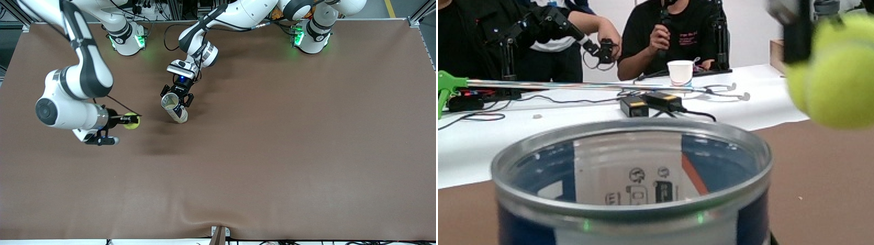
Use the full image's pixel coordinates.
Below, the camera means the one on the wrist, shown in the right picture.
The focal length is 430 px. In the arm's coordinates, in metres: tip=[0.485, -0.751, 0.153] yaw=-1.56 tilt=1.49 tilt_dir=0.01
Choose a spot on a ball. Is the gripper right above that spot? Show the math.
Ball: pixel (851, 69)
Going straight down, the gripper lands at: (647, 243)
Error right in the image: about 0.117 m
Error up in the image: about 0.097 m
Image right, in the arm's axes = (cos(yaw), sin(yaw)) = (cos(-1.56), sin(-1.56)) = (0.011, -1.000)
Image up, in the arm's axes = (-sin(yaw), cos(yaw)) = (1.000, 0.011)
Move = error right * image right + error up * image up = 0.117 * (0.011, -1.000) + 0.097 * (1.000, 0.011) = (0.098, -0.116) m
New position = tip + move = (0.485, -0.751) + (0.098, -0.116) = (0.583, -0.867) m
Distance to move = sqrt(0.098^2 + (-0.116)^2) = 0.152 m
Lined up (within 0.02 m)? 0.152 >= 0.02, so no
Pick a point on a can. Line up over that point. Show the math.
Can: pixel (631, 232)
Going straight down, the gripper lands at: (647, 243)
Error right in the image: about 0.003 m
Error up in the image: about -0.071 m (measured parallel to the ground, though from here the point appears above the landing spot)
Image right, in the arm's axes = (cos(yaw), sin(yaw)) = (cos(-1.56), sin(-1.56)) = (0.011, -1.000)
Image up, in the arm's axes = (-sin(yaw), cos(yaw)) = (1.000, 0.011)
Move = error right * image right + error up * image up = 0.003 * (0.011, -1.000) + (-0.071) * (1.000, 0.011) = (-0.071, -0.004) m
New position = tip + move = (0.485, -0.751) + (-0.071, -0.004) = (0.414, -0.755) m
Distance to move = sqrt((-0.071)^2 + (-0.004)^2) = 0.071 m
Lined up already (within 0.02 m)? 0.071 >= 0.02, so no
